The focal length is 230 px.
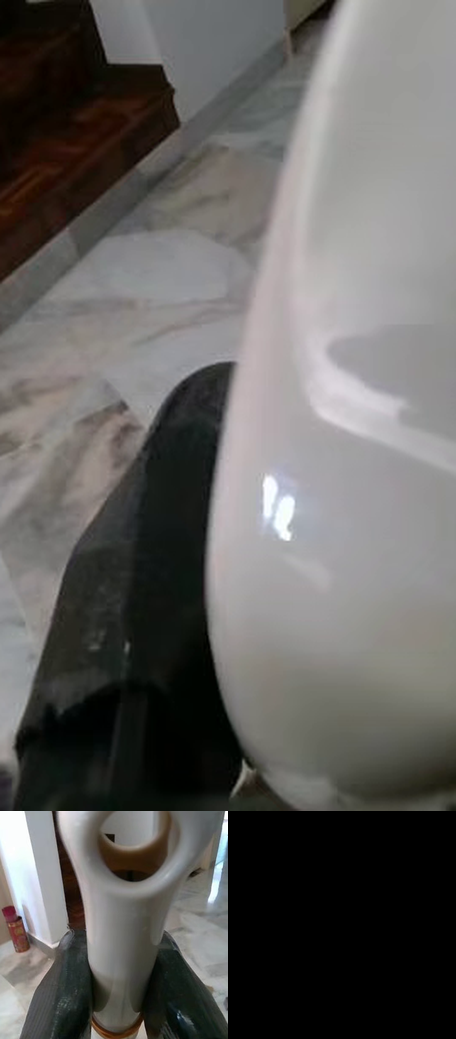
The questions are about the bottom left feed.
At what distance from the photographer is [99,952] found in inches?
2.47

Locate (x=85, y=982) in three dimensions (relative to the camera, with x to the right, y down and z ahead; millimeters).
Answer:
(-8, 16, 63)

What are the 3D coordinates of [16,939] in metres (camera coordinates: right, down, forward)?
(-0.607, 0.088, 1.364)

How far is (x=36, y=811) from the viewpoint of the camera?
0.980 meters

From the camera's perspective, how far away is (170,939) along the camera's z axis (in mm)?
94

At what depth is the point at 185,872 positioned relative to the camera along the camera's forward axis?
62 millimetres

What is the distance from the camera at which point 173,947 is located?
8.6 cm

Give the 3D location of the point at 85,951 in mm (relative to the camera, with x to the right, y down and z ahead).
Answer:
(-10, 9, 74)

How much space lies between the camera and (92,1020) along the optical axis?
7.7 centimetres

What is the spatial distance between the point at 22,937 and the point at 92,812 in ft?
4.764

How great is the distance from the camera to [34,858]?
41.37 inches

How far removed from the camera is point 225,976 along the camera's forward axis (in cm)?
118.0

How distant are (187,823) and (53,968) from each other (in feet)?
0.200

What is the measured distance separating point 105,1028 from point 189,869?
0.206ft

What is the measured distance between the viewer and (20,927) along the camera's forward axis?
1.349 meters
